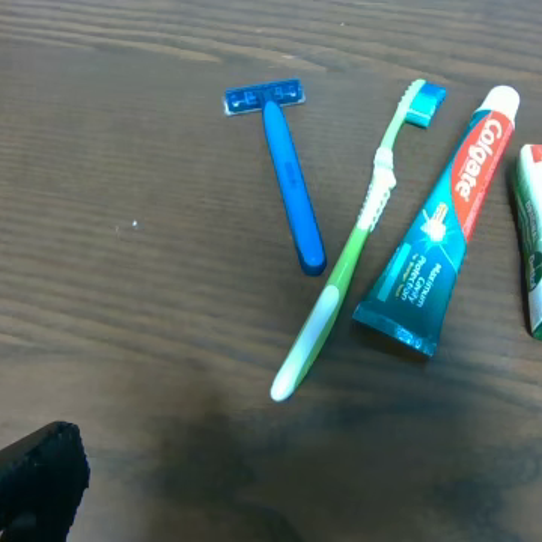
left or right from the fingertips to the blue razor near (262, 97) - Left
the blue razor near (262, 97) along-axis distance ahead of gripper - 197 mm
the blue razor near (262, 97) vertical offset from gripper line, gripper frame - Up: 42 mm
